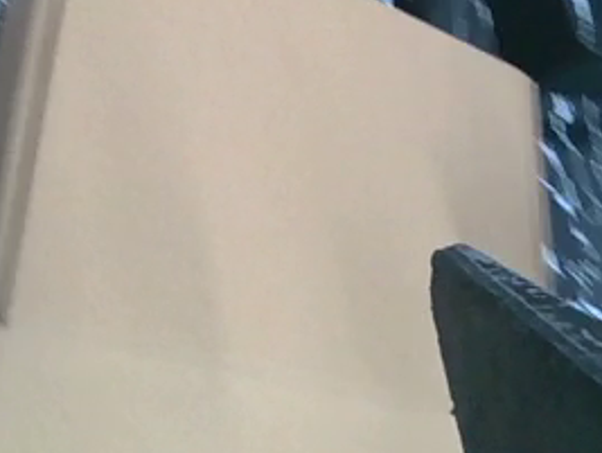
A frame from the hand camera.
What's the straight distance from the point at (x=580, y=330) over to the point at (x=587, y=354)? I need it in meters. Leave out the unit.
0.008
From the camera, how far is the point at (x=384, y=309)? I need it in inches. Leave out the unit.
14.0
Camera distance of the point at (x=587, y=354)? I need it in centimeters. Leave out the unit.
9.9
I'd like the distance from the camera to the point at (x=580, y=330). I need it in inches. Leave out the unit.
4.2
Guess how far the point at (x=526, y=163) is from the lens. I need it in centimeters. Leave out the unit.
43.8
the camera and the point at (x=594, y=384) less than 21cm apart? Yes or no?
yes
